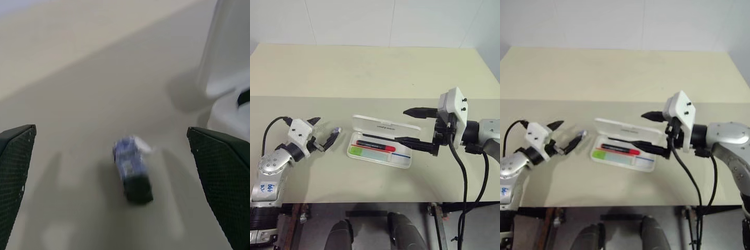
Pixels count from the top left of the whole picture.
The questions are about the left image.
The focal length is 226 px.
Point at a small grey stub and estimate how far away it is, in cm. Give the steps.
Pixel: (132, 166)
Edges: (131, 136), (133, 203)
Size in pixels = sqrt((133 - 131)^2 + (203 - 136)^2) = 67 px
True size: about 3.8 cm
Distance = focal length * true size / size in pixels = 226 * 3.8 / 67 = 12.8 cm
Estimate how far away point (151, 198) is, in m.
0.12
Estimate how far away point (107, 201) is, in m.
0.12
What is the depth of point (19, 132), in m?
0.09
